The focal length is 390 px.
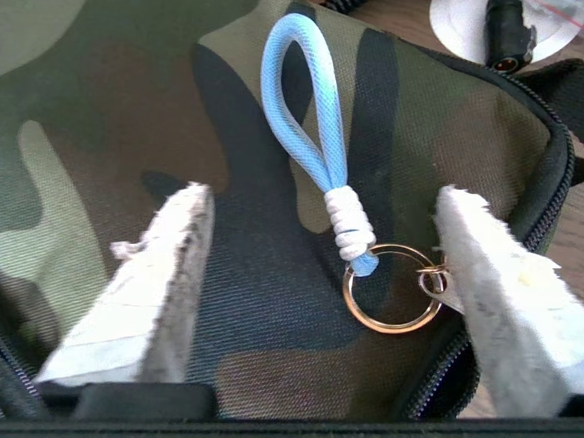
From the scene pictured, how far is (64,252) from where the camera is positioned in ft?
0.517

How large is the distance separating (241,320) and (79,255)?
0.239 feet

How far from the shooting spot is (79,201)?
162mm

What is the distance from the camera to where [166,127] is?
0.535ft

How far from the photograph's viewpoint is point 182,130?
6.36 inches

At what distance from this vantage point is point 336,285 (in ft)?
0.435

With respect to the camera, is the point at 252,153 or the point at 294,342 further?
the point at 252,153

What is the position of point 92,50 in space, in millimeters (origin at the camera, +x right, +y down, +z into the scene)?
(-94, -79, 184)

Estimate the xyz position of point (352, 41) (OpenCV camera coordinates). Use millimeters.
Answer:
(24, -71, 157)

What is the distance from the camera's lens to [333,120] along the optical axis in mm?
136

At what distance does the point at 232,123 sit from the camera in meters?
0.158

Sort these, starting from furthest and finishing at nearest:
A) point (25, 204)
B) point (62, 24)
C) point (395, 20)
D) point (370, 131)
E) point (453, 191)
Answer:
point (395, 20) → point (62, 24) → point (25, 204) → point (370, 131) → point (453, 191)

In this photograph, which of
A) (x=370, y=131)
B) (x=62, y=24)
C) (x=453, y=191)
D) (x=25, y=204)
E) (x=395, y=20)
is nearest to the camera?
(x=453, y=191)

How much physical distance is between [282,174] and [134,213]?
0.061 metres

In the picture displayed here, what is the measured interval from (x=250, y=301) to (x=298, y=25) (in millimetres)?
100

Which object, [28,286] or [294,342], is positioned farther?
[28,286]

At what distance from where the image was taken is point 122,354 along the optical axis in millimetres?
70

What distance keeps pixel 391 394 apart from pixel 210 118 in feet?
0.398

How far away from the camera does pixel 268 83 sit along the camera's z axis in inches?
6.17

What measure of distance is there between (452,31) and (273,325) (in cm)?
31.2

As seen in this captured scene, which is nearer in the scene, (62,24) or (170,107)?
(170,107)

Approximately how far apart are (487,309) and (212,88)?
13.2cm

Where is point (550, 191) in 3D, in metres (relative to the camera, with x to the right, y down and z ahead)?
(0.087, -0.009, 0.132)
